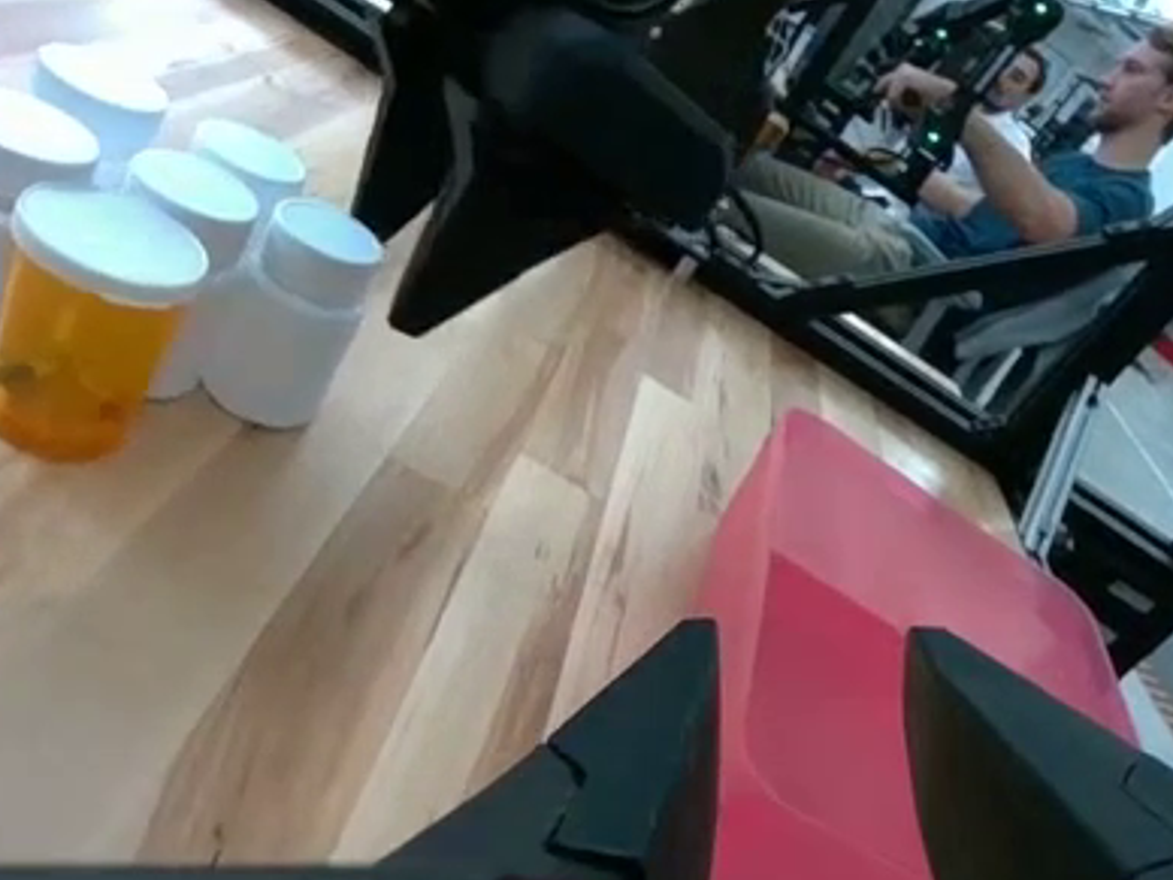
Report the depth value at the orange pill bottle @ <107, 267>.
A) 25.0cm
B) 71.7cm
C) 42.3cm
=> A)
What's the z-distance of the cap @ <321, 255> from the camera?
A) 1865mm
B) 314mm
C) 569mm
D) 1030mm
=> B)
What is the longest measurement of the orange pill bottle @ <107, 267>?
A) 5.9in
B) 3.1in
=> B)
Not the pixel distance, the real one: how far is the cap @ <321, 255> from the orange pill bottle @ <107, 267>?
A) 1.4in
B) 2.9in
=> B)
